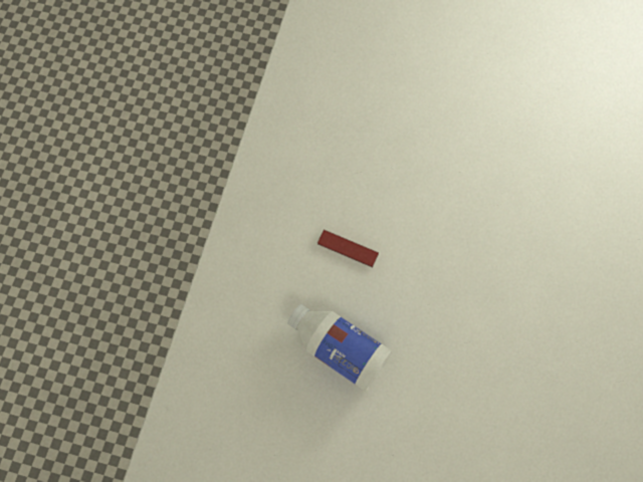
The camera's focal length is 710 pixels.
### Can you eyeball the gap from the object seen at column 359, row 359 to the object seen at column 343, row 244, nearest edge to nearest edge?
3 inches

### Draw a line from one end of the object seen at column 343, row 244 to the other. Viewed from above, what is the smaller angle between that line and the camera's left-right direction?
25 deg

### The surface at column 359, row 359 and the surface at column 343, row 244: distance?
7 inches

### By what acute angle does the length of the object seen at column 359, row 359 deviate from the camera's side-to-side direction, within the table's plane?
35 deg

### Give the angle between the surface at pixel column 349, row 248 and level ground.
1 deg

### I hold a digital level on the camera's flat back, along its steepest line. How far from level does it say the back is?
19 deg

